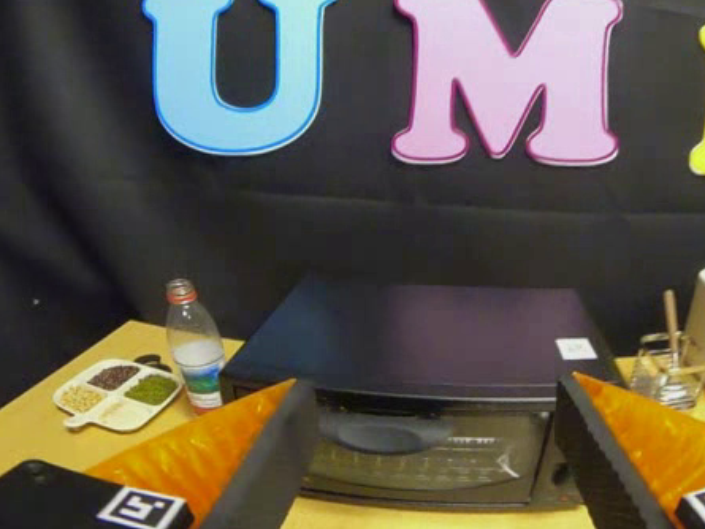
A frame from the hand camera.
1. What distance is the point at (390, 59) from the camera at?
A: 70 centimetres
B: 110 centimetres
A
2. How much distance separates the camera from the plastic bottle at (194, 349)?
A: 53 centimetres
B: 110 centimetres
A
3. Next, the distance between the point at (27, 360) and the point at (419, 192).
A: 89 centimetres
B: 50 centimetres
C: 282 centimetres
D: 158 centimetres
A
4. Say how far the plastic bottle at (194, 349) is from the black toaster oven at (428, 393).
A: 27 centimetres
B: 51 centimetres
A
